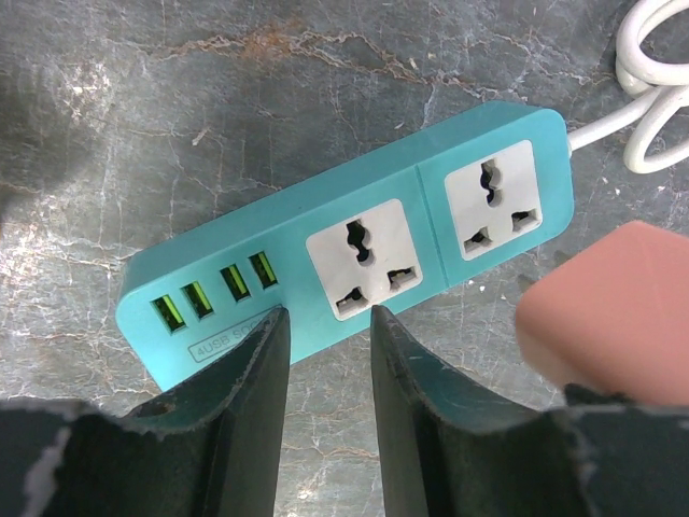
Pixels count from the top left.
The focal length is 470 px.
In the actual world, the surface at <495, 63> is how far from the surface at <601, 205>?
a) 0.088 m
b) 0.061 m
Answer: a
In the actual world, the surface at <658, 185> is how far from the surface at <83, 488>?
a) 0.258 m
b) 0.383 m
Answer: a
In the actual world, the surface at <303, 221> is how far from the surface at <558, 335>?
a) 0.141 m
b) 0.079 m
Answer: b
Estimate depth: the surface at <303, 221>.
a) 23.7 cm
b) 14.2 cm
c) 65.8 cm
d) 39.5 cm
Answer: b
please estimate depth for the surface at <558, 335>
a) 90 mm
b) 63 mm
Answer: a
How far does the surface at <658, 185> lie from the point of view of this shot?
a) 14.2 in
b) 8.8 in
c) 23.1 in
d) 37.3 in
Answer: b
